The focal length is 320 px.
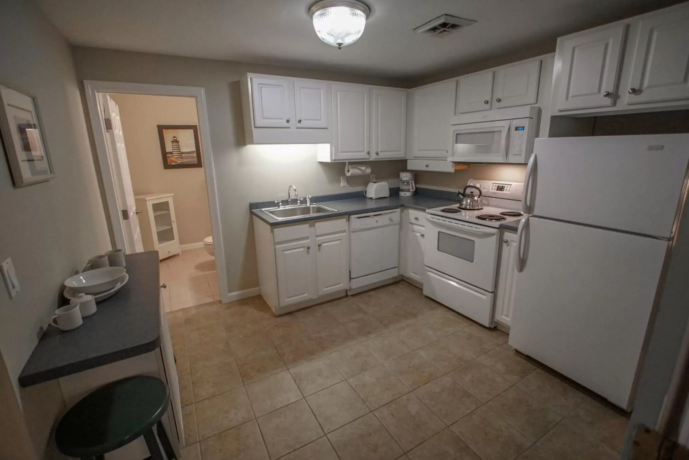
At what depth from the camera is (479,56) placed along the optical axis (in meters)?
2.88

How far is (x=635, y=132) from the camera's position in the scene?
84.7 inches

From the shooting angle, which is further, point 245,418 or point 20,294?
point 245,418

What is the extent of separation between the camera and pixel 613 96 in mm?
1916

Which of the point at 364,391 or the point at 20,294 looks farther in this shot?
the point at 364,391

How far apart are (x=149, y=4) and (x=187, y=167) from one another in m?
3.35

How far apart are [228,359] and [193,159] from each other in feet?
11.4

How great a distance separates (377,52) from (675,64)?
1.90m

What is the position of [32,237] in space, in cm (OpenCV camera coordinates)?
(-126, 3, 127)

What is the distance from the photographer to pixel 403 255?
11.5 feet

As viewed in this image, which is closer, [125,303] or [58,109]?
[125,303]

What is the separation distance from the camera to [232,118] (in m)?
2.95

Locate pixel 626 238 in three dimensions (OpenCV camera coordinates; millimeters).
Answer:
(1532, 48, 1711)

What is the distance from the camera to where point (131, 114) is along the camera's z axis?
4.32 meters

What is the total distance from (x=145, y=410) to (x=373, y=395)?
133 centimetres

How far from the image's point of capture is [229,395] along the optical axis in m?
2.04

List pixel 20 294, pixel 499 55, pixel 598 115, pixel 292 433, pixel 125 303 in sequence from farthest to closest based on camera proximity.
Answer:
pixel 499 55, pixel 598 115, pixel 292 433, pixel 125 303, pixel 20 294

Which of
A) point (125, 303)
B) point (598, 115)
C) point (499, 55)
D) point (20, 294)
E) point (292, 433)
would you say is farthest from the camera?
point (499, 55)

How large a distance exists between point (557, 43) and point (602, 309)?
68.5 inches

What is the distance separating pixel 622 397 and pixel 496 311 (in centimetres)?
91

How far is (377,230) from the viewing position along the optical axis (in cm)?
331

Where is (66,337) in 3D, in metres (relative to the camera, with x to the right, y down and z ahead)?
(-1.07, 0.42, 1.22)

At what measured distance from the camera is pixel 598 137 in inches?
68.9
